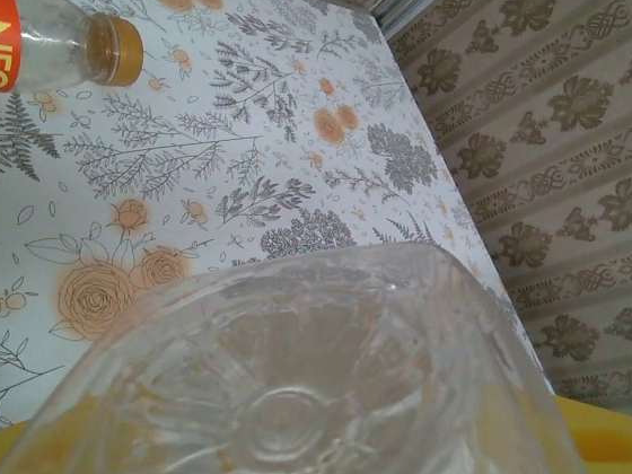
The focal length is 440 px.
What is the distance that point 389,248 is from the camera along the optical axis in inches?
16.68

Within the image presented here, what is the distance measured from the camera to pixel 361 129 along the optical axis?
48.0cm

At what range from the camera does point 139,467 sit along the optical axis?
7.1cm

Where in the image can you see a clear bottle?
(287, 398)

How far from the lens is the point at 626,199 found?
0.528 metres

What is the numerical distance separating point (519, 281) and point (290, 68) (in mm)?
439

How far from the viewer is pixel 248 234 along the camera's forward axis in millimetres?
322

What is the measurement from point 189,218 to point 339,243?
0.463 feet

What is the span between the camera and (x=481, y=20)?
59.8 centimetres

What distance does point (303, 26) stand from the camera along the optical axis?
479 mm

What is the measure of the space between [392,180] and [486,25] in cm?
28.9

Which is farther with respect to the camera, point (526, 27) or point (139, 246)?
point (526, 27)

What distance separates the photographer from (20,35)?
20.8 cm

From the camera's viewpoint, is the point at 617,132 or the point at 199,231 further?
the point at 617,132

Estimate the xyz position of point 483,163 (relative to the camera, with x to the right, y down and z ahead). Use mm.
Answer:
(241, -106, 632)

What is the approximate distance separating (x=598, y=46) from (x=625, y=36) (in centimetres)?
2.6

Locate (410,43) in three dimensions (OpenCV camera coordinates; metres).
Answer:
(0.143, -0.295, 0.670)

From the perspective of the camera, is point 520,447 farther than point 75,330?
No
